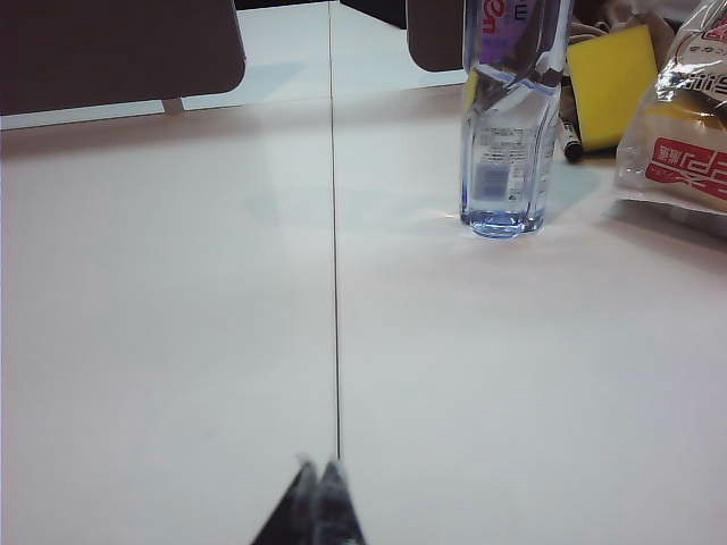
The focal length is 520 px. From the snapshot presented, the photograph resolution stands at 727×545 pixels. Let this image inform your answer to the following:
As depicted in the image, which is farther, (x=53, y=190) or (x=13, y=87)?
(x=13, y=87)

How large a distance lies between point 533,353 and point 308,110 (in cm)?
45.6

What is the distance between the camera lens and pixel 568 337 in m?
0.291

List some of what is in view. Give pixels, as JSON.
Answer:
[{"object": "water bottle", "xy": [510, 112]}]

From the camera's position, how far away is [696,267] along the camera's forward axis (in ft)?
1.091

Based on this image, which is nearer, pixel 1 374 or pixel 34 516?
pixel 34 516

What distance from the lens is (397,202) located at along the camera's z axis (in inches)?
16.95

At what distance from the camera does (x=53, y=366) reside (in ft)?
0.994

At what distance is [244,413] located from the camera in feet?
0.868

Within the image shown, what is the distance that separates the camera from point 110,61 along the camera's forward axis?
0.593m

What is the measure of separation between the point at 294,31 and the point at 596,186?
31.05 inches

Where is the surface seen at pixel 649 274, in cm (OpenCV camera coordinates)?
(17.8, 0.2, 33.1)

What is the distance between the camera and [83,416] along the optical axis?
0.272 meters

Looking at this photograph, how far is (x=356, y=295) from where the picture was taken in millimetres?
336

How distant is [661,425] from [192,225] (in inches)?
13.93

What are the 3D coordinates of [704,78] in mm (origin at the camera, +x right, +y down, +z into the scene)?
(214, -123, 331)

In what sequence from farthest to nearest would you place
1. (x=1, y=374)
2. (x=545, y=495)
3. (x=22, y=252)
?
(x=22, y=252) > (x=1, y=374) > (x=545, y=495)

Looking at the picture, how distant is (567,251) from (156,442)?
279mm
